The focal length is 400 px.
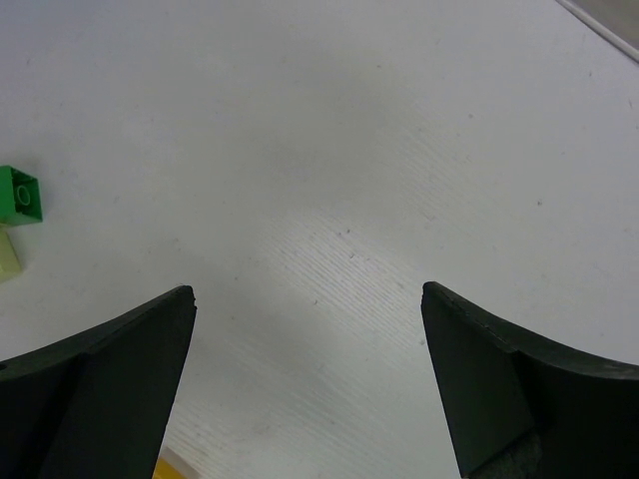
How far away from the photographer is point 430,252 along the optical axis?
30.7 cm

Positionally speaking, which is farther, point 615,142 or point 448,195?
point 615,142

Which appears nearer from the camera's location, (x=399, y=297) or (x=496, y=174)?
(x=399, y=297)

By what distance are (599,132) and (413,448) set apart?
0.31 m

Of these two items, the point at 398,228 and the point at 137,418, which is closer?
the point at 137,418

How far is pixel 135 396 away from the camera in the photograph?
0.336 ft

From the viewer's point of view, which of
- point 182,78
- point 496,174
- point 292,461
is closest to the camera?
point 292,461

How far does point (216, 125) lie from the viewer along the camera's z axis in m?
0.30

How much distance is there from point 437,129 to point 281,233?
15.4 centimetres

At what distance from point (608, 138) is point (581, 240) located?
9.9cm

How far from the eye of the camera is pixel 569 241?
12.80 inches

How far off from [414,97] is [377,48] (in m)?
0.05

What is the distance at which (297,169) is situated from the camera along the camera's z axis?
0.30 m

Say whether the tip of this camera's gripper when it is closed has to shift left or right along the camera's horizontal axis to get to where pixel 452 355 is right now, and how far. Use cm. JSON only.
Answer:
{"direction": "right", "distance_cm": 4.3}

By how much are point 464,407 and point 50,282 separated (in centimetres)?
27.7

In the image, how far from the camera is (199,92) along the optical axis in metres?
0.30

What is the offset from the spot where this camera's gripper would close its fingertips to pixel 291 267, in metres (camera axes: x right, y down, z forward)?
(-0.017, 0.000, 0.142)

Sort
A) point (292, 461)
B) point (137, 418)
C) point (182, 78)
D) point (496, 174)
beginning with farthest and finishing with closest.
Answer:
point (496, 174), point (182, 78), point (292, 461), point (137, 418)

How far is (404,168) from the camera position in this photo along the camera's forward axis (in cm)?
31.3

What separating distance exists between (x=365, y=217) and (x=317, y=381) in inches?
5.00

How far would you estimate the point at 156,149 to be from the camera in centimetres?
28.8

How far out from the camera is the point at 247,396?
27.6 centimetres

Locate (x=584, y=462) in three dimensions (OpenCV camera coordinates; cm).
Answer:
(4.1, 3.5, 6.1)

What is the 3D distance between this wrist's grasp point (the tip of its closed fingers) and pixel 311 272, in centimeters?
14.3

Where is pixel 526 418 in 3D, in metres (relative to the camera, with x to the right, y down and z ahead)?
(0.038, 0.033, 0.073)

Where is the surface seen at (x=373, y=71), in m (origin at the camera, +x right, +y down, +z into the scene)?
(0.043, -0.139, 0.320)

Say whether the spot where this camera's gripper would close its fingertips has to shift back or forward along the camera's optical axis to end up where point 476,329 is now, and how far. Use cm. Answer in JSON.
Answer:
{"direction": "back", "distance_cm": 5.3}
